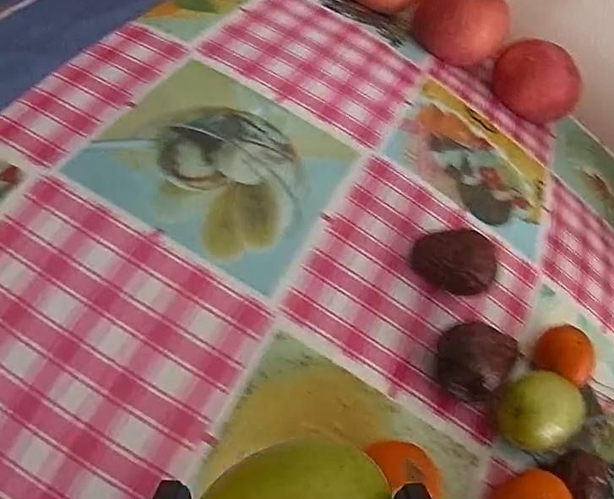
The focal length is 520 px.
Is the separation between the spot at x=126, y=445 and the camera under 400 mm?
yep

Tell me the distance between the camera and the spot at x=184, y=285. I need it in millimetres.
199 mm

Where along the depth axis is the spot at x=352, y=490, counting from the camera? I need it in millimetres.
98 mm

Tell me how far into the scene the spot at x=460, y=94 sits, measured from the camera. I need it in millimetres.
366 mm

How far is the spot at x=532, y=295 from where the picture was taken? I need it in millimetres.
274 mm

Tell me the distance from the viewpoint to the spot at x=35, y=45. I need it in millimetres.
245 mm

Guess how far the spot at x=562, y=374 is from the lens. I need it in millimetres.
230 mm

